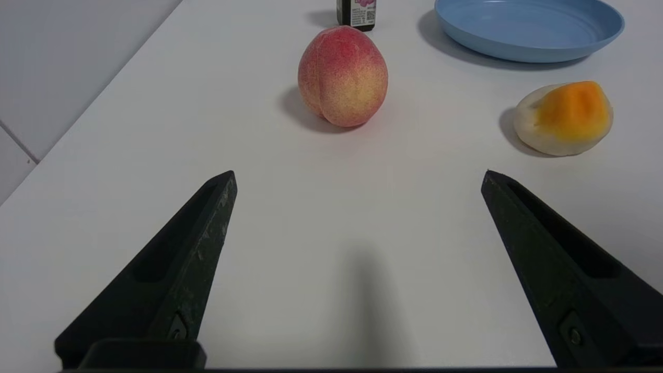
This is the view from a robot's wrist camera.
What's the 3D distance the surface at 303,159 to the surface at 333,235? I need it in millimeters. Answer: About 75 millimeters apart.
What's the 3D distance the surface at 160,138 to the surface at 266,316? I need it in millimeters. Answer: About 192 millimeters apart.
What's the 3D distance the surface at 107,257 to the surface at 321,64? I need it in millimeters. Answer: About 189 millimeters apart.
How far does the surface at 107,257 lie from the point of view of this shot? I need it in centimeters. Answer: 21 centimeters.
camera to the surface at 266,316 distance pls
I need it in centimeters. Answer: Approximately 18 centimeters.
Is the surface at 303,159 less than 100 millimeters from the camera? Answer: no
